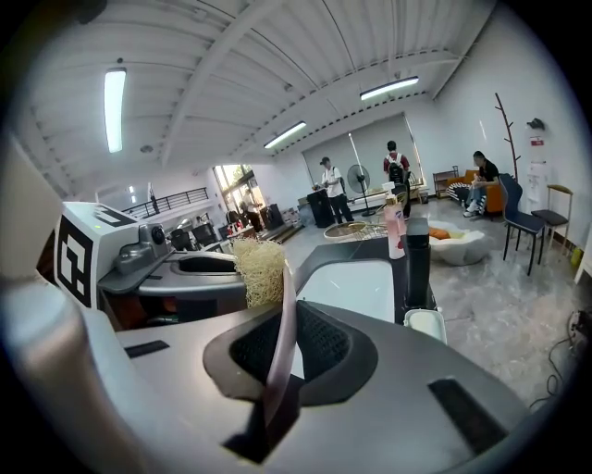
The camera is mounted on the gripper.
How far is the scrubber at (261, 269) from where the picture was taken? Use meters. A rough figure will do.
0.1
how far is the scrubber at (261, 269) from the surface at (193, 131) in real life
Use meters. A rough figure will do.
3.2
how about the black faucet at (417, 263), is it farther than 0.1 metres from the camera
Yes.
